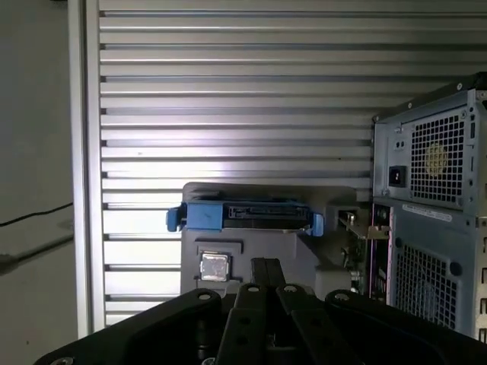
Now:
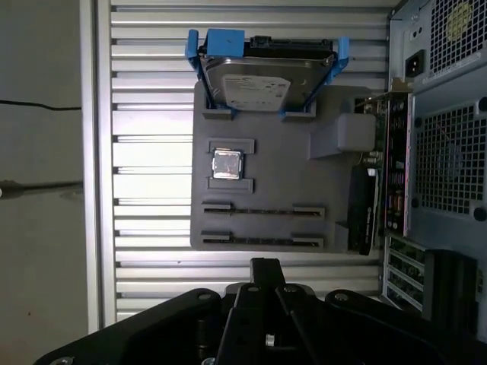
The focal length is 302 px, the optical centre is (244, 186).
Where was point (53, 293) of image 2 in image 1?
[52, 321]
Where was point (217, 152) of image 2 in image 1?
[204, 256]
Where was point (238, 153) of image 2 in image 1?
[225, 257]
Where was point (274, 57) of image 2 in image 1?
[251, 228]
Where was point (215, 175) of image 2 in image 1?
[203, 277]
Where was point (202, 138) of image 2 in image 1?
[190, 241]
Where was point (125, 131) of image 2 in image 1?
[115, 230]
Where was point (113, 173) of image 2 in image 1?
[104, 270]
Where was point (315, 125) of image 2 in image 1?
hidden
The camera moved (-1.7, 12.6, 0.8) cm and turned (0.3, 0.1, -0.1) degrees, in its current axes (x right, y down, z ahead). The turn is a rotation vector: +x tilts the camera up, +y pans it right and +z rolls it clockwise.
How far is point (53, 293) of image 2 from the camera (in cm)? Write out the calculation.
In image 1: (52, 321)
Lens distortion: small
Without the rotation = (52, 321) rotated by (-0.3, -0.1, 0.1) degrees = (51, 323)
Parallax in y = 323 − 293 = 30 px
Pixels from centre = 323 − 186 = 137 px
Depth = (focal length × move down − pixels from centre × move ahead) / parallax = (302 × 12.6 − 137 × 0.8) / 30 = (3805.2 − 109.6) / 30 = 3695.6 / 30 = 123.2 cm
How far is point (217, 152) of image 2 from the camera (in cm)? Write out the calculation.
In image 1: (204, 256)
Lens distortion: small
Without the rotation = (204, 256) rotated by (-0.3, -0.1, 0.1) degrees = (203, 258)
Parallax in y = 258 − 152 = 106 px
Pixels from centre = 258 − 186 = 72 px
Depth = (focal length × move down − pixels from centre × move ahead) / parallax = (302 × 12.6 − 72 × 0.8) / 106 = (3805.2 − 57.6) / 106 = 3747.6 / 106 = 35.4 cm
